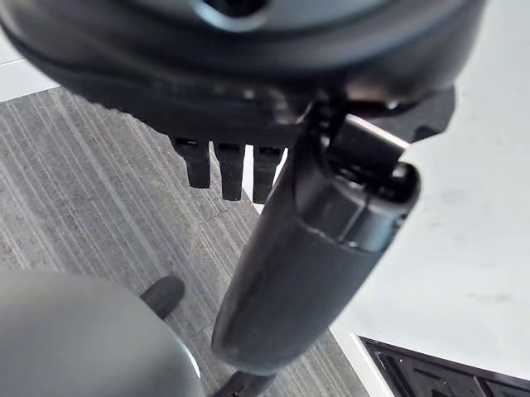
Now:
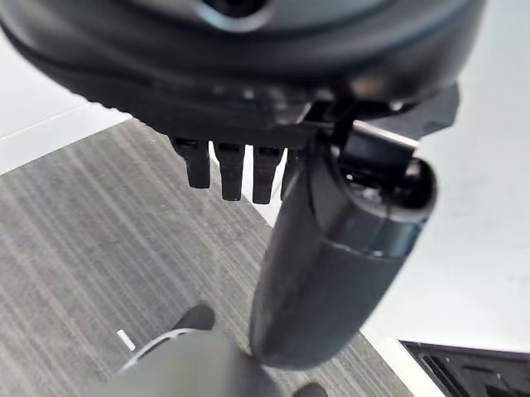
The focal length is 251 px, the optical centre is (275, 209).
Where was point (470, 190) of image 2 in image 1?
[453, 204]
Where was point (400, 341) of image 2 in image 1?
[359, 337]
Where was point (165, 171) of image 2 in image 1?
[153, 134]
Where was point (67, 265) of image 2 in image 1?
[36, 214]
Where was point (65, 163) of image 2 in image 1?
[48, 107]
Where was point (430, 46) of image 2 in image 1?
on the gripper
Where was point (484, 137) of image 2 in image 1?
[477, 152]
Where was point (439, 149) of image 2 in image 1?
[431, 157]
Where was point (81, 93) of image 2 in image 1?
on the gripper
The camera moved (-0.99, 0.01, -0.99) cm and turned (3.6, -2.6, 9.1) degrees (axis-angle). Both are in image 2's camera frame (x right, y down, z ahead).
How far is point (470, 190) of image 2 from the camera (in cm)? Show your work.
Same point in image 1: (453, 204)
Lens distortion: small
Without the rotation = (453, 204) rotated by (-3.6, 2.6, -9.1) degrees = (468, 190)
Parallax in x = 468 - 470 = -2 px, too small to triangulate
Estimated depth ≈ 26.4 cm
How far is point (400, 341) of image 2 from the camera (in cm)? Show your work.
Same point in image 1: (359, 337)
Lens distortion: small
Without the rotation = (359, 337) rotated by (-3.6, 2.6, -9.1) degrees = (397, 343)
Parallax in x = 397 - 400 = -3 px, too small to triangulate
Estimated depth ≈ 58.1 cm
